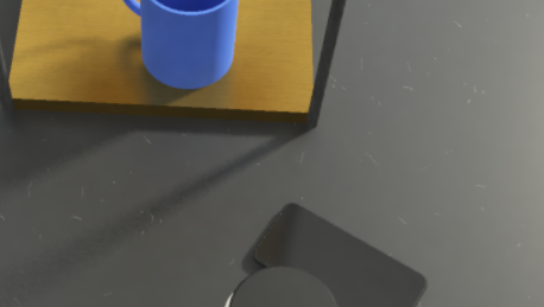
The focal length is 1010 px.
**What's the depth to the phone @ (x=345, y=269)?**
87.3 cm

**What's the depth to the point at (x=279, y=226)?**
88.9 cm

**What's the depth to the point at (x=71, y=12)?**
98.5 cm

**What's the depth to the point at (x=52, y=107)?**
93.7 cm

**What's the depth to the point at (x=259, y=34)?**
99.1 cm

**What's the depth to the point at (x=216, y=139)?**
94.2 cm

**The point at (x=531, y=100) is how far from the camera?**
100.0 cm

